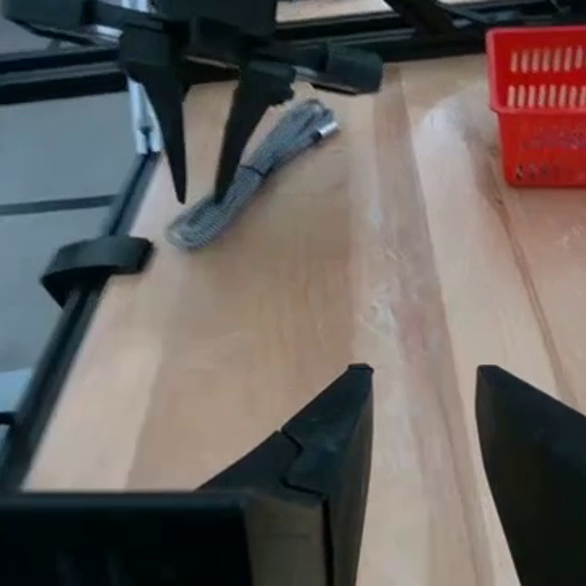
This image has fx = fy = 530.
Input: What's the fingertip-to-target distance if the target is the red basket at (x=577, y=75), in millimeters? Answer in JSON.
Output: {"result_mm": 327}
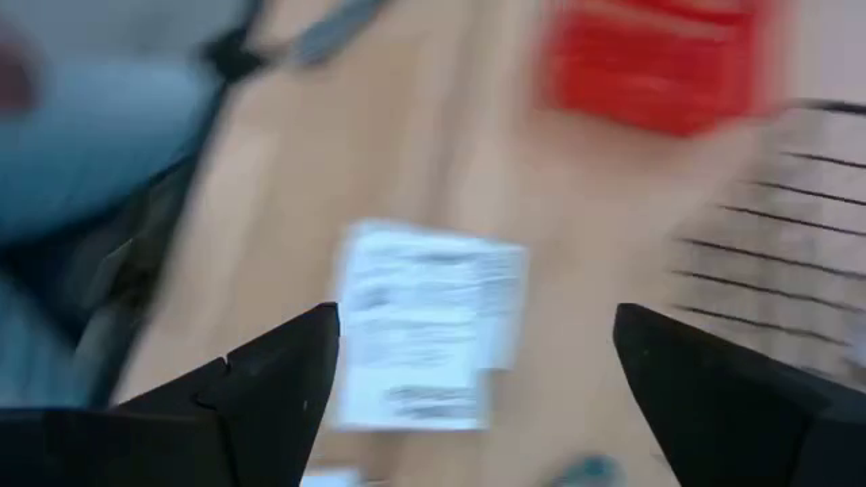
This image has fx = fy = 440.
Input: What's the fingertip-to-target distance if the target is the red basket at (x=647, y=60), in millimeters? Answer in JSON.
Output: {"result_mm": 272}
